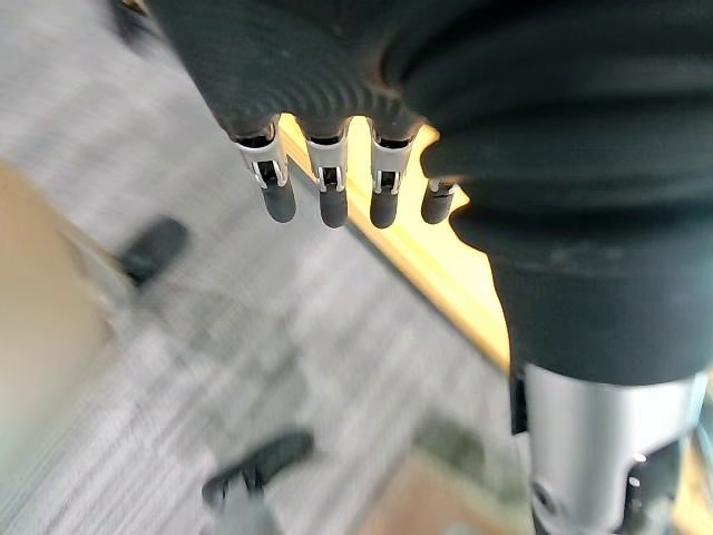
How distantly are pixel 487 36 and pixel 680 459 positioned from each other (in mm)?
89

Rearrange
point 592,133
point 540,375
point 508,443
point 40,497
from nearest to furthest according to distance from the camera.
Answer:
1. point 592,133
2. point 540,375
3. point 40,497
4. point 508,443

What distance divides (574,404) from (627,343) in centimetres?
2.0

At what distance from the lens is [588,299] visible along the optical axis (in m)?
0.061

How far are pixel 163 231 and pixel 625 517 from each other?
23.76 inches

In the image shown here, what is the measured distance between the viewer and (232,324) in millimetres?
561

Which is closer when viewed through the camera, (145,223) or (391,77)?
(391,77)

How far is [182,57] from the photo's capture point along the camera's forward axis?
0.230 ft

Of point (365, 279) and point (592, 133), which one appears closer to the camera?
point (592, 133)

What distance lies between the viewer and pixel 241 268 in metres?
0.567

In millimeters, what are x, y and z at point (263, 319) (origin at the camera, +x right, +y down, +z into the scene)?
(-177, 67, 577)

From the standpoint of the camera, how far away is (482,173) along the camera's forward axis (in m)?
0.060

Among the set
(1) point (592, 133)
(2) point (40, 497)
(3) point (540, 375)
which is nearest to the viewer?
(1) point (592, 133)

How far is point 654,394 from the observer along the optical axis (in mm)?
68

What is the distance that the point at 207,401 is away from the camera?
54.5 centimetres

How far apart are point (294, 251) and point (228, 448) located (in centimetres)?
34.2

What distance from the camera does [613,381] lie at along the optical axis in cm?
7.0

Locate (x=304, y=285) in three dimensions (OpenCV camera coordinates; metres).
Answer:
(-0.111, 0.011, 0.601)

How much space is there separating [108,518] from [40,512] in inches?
3.55

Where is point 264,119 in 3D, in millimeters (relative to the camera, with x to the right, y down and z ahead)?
(-28, -44, 93)

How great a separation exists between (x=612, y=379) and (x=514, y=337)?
0.020 m

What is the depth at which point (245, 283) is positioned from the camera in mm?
570
